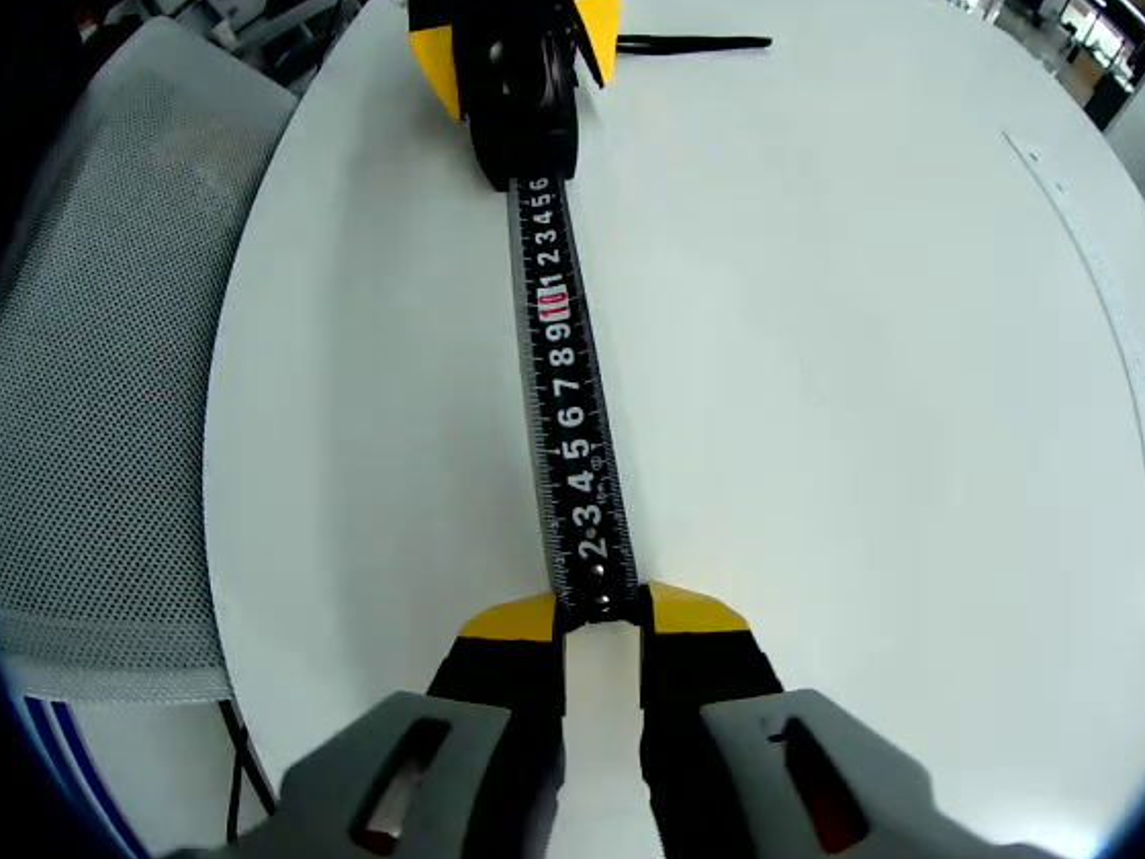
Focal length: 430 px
How much is the width of the tape measure @ x=581, y=502 in millimeters? Tell me briefly.
=> Something like 24 mm.
